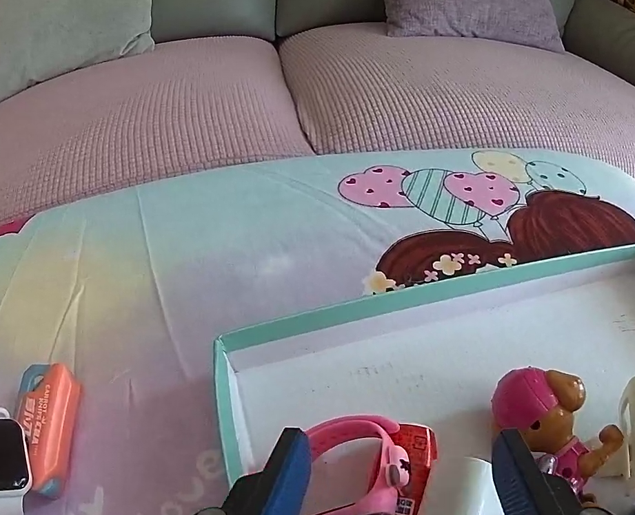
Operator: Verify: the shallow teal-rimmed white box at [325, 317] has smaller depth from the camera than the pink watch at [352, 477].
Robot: no
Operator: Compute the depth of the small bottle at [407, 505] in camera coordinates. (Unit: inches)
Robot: 5.5
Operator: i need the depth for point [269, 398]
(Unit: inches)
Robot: 7.7
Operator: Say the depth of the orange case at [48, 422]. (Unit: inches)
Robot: 6.8
